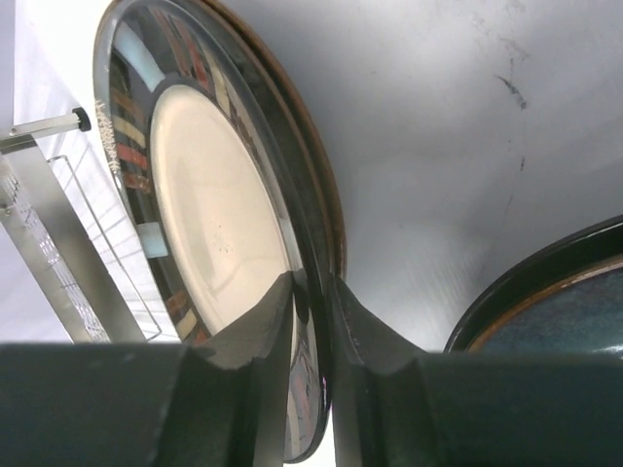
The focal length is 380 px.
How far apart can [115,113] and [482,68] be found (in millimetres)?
211

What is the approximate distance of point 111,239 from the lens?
1.627 feet

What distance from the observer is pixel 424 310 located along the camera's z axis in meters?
0.182

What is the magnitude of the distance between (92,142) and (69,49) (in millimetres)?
90

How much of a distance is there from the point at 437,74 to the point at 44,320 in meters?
0.819

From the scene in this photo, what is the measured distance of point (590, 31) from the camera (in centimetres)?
10.1

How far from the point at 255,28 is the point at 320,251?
0.115m

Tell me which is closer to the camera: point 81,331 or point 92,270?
point 92,270

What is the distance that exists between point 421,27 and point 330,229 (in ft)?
0.250

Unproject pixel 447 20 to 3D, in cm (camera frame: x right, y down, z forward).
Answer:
(4.4, -7.1, 12.3)

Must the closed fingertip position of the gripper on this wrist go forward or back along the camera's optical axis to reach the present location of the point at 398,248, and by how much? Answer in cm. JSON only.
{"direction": "forward", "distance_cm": 2.7}

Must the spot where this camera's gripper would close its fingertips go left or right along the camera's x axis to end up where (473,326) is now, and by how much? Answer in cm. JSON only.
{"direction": "right", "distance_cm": 5.4}

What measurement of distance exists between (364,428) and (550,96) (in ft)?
0.364

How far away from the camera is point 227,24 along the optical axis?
0.447 feet

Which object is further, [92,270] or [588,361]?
[92,270]

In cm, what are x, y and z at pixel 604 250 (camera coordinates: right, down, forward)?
(7.0, 0.3, 9.0)

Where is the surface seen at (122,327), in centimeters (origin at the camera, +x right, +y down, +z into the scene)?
(-19.1, 8.9, 37.8)

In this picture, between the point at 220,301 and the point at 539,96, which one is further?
the point at 220,301

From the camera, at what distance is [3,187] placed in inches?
22.80

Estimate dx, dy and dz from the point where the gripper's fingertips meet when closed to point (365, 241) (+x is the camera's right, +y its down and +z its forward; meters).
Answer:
(0.028, -0.016, 0.040)

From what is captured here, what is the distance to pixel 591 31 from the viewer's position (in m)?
0.101

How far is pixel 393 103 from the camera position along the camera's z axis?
0.484 feet

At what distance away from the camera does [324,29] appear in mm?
154

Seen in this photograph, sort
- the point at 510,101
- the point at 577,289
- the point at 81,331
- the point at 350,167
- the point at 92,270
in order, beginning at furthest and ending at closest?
the point at 81,331 → the point at 92,270 → the point at 350,167 → the point at 510,101 → the point at 577,289

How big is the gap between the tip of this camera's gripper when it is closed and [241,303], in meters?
0.121

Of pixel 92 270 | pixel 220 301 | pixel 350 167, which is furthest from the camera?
pixel 92 270

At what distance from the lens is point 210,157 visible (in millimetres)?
208
